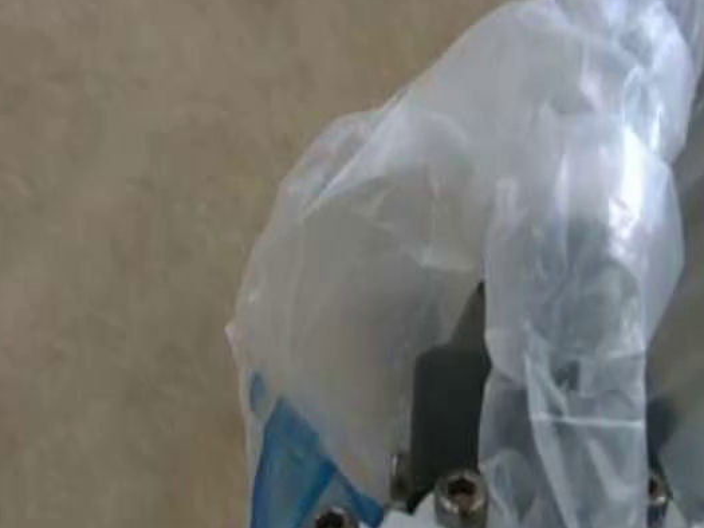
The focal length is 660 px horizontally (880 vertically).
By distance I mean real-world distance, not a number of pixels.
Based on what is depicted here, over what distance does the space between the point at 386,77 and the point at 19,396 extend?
1.089ft

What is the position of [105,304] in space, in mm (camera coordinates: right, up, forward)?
(-160, -21, 459)

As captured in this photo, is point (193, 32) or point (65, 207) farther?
point (193, 32)

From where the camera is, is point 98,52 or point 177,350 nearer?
point 177,350

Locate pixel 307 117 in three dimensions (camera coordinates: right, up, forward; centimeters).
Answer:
(-3.3, 8.8, 54.7)

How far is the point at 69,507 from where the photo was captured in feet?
1.338

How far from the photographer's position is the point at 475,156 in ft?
0.409

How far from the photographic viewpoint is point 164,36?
55.1 cm

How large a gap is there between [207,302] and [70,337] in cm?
8.5

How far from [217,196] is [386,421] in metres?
0.374

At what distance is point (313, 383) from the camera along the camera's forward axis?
0.160m

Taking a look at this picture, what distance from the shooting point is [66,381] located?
1.432 feet

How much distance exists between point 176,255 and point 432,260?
1.224 ft

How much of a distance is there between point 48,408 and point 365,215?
35.0cm

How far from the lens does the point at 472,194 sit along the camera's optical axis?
12.5 centimetres

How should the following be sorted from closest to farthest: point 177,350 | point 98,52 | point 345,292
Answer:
point 345,292 → point 177,350 → point 98,52

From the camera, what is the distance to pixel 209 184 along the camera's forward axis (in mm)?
507

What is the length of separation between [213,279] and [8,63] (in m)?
0.190

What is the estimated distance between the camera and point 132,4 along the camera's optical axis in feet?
1.828

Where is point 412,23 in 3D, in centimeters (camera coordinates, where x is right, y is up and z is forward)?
(5.7, 16.3, 60.8)

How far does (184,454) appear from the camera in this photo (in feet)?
1.409

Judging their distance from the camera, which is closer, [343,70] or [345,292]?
[345,292]

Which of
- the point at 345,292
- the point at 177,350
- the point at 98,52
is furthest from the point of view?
the point at 98,52
